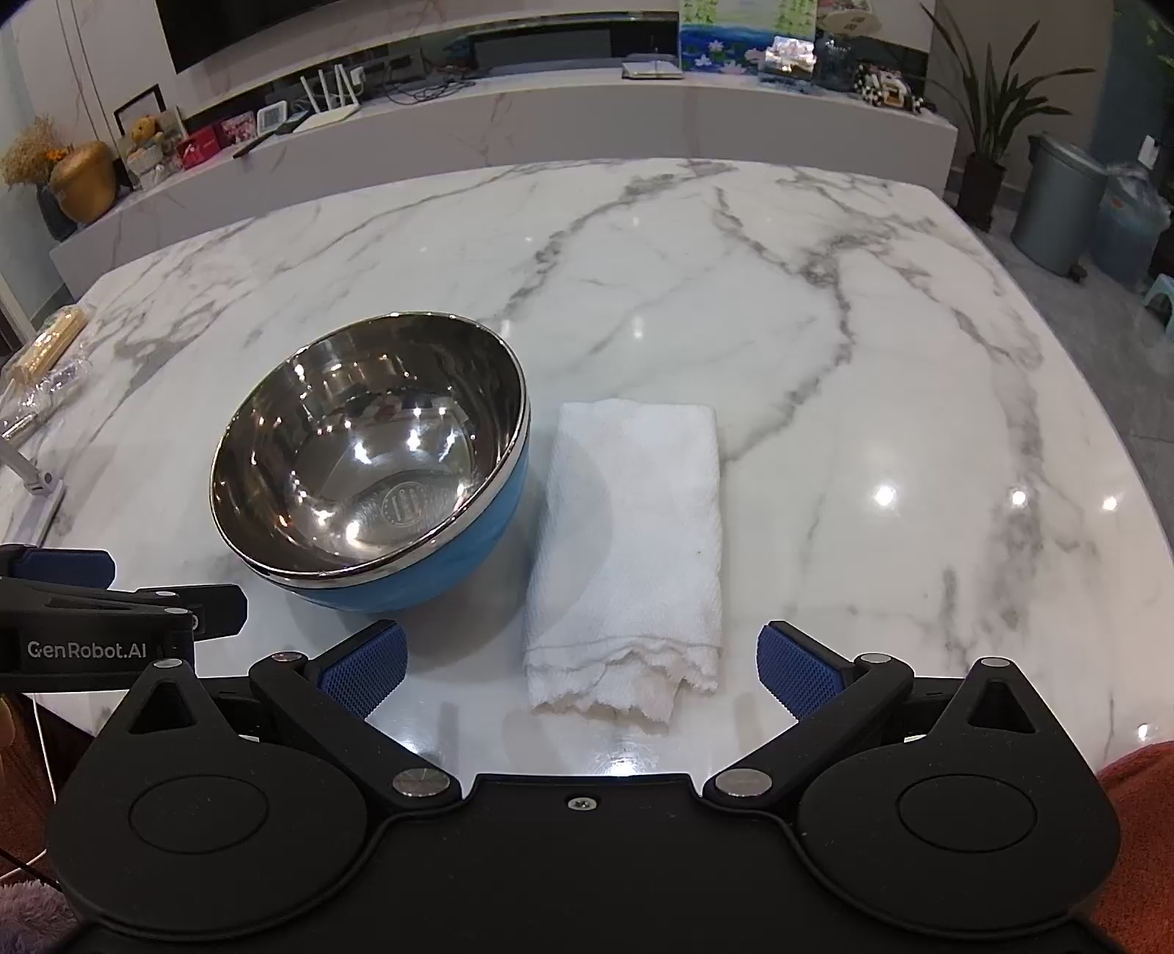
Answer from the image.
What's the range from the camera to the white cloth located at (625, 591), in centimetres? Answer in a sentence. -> The white cloth located at (625, 591) sits 20.9 cm from the camera.
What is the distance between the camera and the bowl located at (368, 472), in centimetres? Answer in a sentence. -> The camera sees the bowl located at (368, 472) at a depth of 23.1 cm.
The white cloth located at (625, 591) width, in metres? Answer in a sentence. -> A gripper closing on the white cloth located at (625, 591) needs an opening of about 0.074 m.
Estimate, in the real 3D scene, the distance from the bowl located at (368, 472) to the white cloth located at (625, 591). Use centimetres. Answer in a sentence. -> The vector from the bowl located at (368, 472) to the white cloth located at (625, 591) has a length of 12.3 cm.
